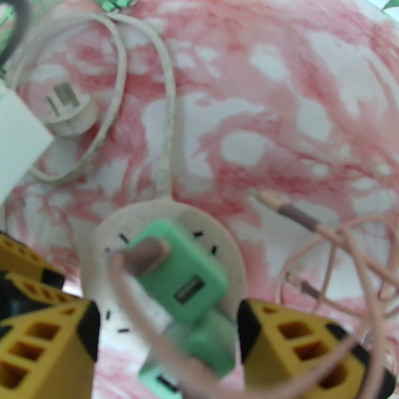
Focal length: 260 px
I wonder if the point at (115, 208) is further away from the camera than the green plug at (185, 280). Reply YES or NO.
YES

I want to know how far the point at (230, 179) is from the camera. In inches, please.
6.6 inches

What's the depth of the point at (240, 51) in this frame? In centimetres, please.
17.2 centimetres

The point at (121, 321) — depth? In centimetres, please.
14.1 centimetres

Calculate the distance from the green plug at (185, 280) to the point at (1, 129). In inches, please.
4.0 inches

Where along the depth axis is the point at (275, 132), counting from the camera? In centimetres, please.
16.7 centimetres

